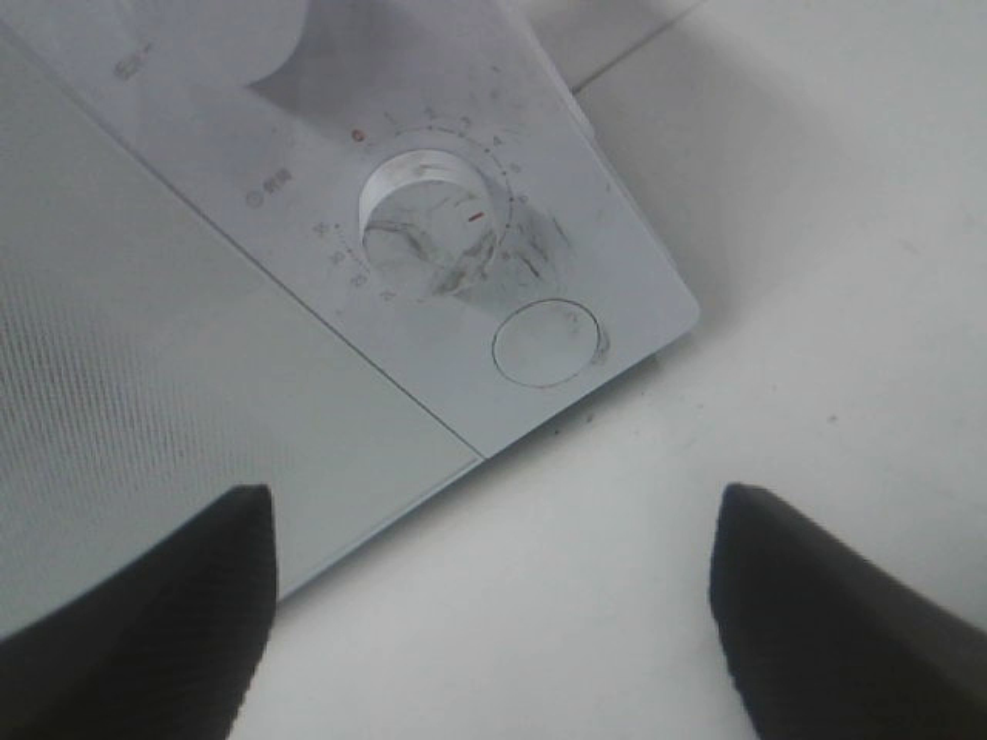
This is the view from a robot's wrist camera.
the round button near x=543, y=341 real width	3.6 cm
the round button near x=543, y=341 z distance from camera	25.0 cm
